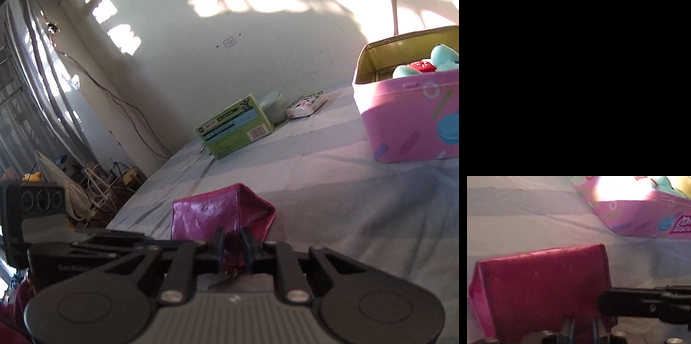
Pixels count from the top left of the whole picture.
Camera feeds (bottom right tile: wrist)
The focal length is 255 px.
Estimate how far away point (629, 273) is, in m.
0.27
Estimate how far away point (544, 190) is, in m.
0.34
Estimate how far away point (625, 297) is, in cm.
16.1
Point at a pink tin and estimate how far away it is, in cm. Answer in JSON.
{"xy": [656, 218], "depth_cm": 32.5}
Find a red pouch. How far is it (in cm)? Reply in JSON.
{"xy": [541, 291], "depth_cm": 15.1}
